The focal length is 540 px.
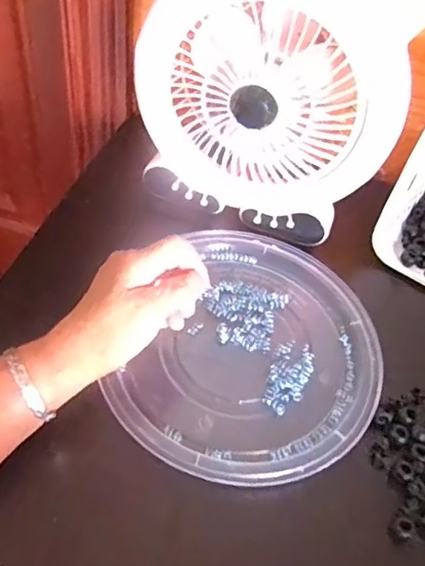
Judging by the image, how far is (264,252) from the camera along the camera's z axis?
54.0 cm

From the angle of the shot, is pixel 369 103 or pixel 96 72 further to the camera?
pixel 96 72

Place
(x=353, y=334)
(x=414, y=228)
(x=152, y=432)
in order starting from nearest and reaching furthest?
1. (x=152, y=432)
2. (x=353, y=334)
3. (x=414, y=228)

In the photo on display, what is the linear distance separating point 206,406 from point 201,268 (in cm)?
11.4

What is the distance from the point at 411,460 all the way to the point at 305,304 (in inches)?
6.14

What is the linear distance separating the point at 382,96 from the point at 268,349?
0.236 m

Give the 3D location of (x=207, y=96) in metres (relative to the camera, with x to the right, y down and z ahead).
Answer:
(-0.004, -0.173, 0.489)

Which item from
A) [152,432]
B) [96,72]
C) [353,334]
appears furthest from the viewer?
[96,72]

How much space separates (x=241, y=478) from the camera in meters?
0.404

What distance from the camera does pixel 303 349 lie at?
476 mm

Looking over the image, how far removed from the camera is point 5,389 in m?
0.351

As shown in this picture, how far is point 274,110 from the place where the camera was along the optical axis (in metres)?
0.463

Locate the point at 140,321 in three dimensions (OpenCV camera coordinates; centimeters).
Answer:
(-4.8, 2.5, 36.4)

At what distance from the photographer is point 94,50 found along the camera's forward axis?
62.6 centimetres

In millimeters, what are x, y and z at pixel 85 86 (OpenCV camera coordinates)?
(-163, -251, 669)

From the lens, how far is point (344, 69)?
43.9 centimetres

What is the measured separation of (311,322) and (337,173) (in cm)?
14.1

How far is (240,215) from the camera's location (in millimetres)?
558

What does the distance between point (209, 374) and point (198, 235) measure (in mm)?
146

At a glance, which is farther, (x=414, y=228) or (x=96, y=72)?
(x=96, y=72)

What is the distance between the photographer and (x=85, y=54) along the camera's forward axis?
632 mm

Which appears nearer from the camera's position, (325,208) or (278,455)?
(278,455)

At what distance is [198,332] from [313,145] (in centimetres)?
20.1
